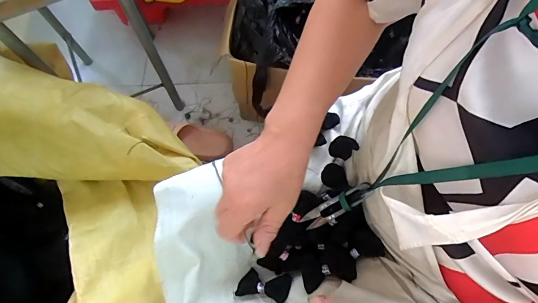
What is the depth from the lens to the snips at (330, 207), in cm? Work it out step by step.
Edges: (306, 228), (370, 187)
True span across the line of sight ≈ 9.3 cm
Span in the image = √((370 - 306)² + (228 - 187)²) = 76 px
Focal length ≈ 340 px
Depth = focal length × true span / span in the image = 340 × 9.3 / 76 = 41.6 cm
